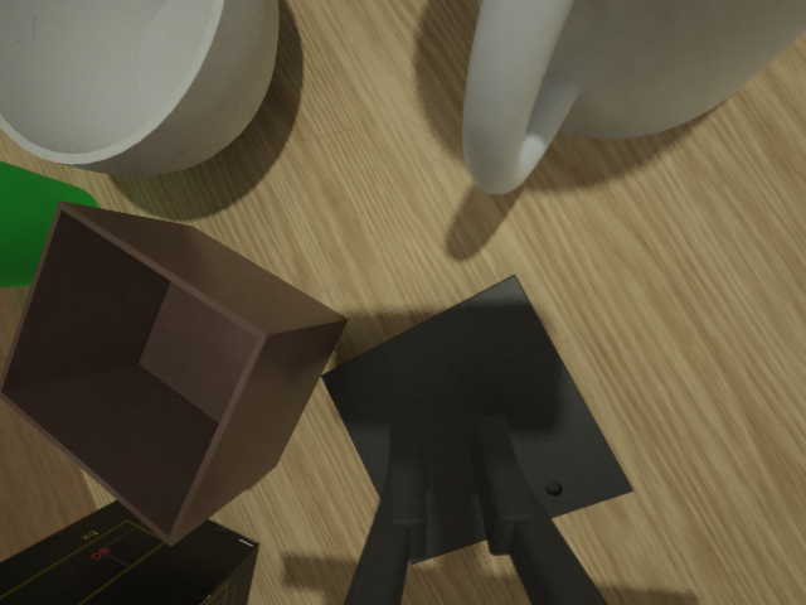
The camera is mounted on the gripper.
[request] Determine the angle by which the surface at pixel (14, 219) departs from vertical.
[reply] 6 degrees.
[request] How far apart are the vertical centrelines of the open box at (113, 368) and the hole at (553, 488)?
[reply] 132 mm.
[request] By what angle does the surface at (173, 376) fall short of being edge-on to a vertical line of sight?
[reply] 90 degrees.
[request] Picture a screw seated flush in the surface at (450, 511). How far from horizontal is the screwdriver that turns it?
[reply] 90 degrees.
